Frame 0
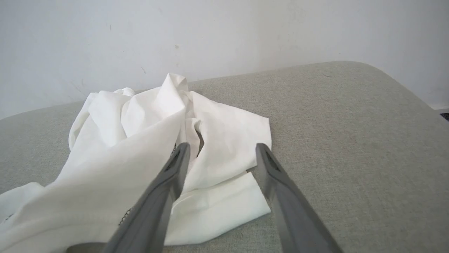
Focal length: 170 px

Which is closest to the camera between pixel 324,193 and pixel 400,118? pixel 324,193
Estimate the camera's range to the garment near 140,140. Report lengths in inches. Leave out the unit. 7
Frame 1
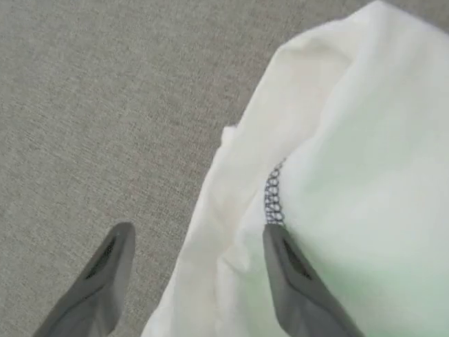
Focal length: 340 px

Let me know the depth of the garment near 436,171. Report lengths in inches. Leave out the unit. 4
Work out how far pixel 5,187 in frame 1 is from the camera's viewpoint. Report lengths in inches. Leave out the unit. 7
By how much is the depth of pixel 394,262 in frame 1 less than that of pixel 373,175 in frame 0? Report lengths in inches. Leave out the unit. 3
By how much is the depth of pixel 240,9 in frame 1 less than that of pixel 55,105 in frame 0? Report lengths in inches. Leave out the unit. 19
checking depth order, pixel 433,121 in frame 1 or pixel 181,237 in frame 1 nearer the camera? pixel 433,121 in frame 1
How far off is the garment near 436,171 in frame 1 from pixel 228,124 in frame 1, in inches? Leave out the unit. 3
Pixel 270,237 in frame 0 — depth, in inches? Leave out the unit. 6
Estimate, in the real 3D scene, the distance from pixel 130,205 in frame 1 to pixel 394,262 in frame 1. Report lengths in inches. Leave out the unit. 4
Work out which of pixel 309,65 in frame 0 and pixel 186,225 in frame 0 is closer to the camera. pixel 186,225 in frame 0
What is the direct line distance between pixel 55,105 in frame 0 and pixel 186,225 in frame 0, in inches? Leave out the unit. 31
